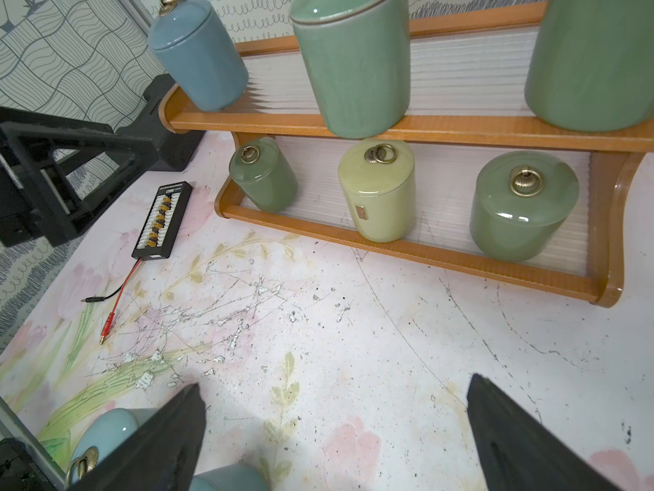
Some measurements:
Input: Nearer to camera: the surface at (164, 318), or the surface at (394, 172)? Answer in a sentence.
Output: Between the surface at (164, 318) and the surface at (394, 172), the one closer to the camera is the surface at (394, 172).
Input: Nearer to camera: the surface at (648, 451), or the surface at (626, 128)? Answer in a sentence.
Output: Between the surface at (648, 451) and the surface at (626, 128), the one closer to the camera is the surface at (626, 128).
Input: Nearer to camera: the surface at (306, 32), or the surface at (292, 192)? Answer in a sentence.
Output: Between the surface at (306, 32) and the surface at (292, 192), the one closer to the camera is the surface at (306, 32).
